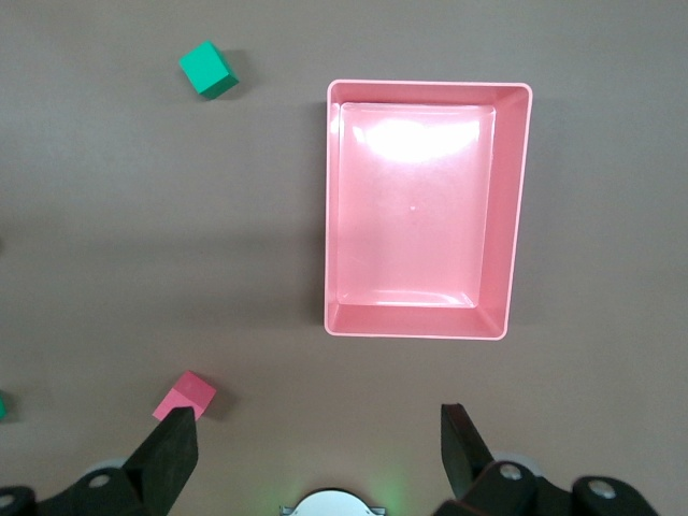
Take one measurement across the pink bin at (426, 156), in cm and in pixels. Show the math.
Physical span ≈ 32.7 cm
Opposite edges: (424, 336), (430, 83)
Apparent span = √((430 - 424)² + (336 - 83)²) = 253 px
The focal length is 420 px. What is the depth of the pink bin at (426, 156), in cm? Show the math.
Distance from the camera = focal length · physical span / apparent span = 420 · 32.7 / 253 = 54.3 cm
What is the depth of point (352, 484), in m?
0.725
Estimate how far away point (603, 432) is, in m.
0.685
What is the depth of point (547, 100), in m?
0.576
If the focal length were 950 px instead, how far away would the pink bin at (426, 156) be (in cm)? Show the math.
Distance from the camera = focal length · physical span / apparent span = 950 · 32.7 / 253 = 122.8 cm
